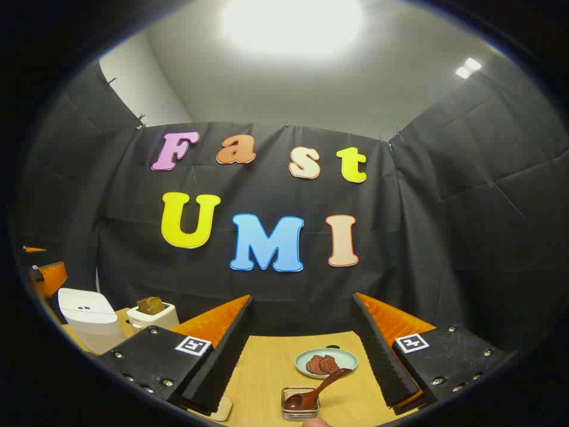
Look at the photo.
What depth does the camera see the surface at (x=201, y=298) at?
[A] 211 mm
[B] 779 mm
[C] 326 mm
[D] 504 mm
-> [B] 779 mm
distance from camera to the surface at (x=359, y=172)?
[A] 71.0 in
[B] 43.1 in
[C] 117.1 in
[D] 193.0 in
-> [B] 43.1 in
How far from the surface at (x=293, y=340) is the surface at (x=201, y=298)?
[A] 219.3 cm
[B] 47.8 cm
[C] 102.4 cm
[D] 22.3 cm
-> [B] 47.8 cm
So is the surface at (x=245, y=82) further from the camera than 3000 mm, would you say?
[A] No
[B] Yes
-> [A] No
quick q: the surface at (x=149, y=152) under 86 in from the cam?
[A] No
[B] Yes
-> [B] Yes
